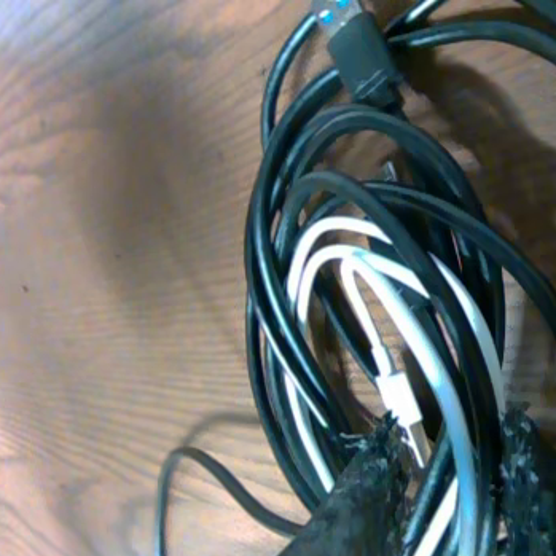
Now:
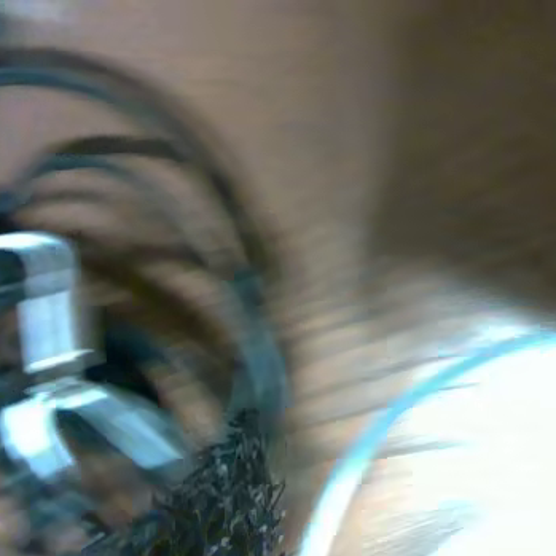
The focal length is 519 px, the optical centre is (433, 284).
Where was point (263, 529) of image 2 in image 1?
on the gripper
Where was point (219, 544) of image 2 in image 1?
on the gripper
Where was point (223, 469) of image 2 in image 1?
on the gripper
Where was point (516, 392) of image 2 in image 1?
out of view
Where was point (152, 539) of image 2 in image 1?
on the gripper
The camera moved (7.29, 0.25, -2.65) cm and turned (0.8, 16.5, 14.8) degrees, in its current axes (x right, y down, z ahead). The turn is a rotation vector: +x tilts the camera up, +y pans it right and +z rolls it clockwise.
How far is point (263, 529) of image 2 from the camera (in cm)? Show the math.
Match in image 1: it moves with the camera, so can't triangulate
Estimated depth ≈ 9.7 cm
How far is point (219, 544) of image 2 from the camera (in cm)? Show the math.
Match in image 1: it moves with the camera, so can't triangulate
Estimated depth ≈ 7.9 cm
